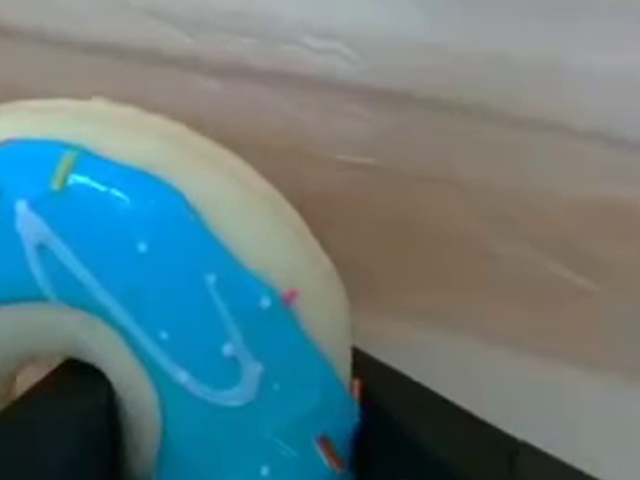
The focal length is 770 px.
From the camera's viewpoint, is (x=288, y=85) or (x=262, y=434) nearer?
(x=262, y=434)

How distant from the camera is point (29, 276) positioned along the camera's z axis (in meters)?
0.083

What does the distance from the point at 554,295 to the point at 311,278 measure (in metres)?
0.055

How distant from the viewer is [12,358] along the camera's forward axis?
0.289 ft

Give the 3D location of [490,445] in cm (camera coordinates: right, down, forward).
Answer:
(1.6, 2.0, 7.9)

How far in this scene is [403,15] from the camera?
0.417ft

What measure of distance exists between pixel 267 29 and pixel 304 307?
6.0 centimetres

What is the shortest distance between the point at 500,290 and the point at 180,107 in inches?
2.39

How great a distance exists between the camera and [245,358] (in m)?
0.085

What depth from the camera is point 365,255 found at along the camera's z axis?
13.2cm

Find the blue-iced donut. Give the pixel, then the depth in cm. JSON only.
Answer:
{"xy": [196, 288], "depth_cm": 8.4}

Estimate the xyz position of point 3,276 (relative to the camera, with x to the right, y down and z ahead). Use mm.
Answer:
(-36, 4, 83)

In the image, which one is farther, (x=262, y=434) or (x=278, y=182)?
(x=278, y=182)

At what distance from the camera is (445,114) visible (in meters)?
0.129

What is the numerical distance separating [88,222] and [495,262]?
0.237 ft

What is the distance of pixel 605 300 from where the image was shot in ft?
0.428

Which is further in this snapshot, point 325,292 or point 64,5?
point 64,5

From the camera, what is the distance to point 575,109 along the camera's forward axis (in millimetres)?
127
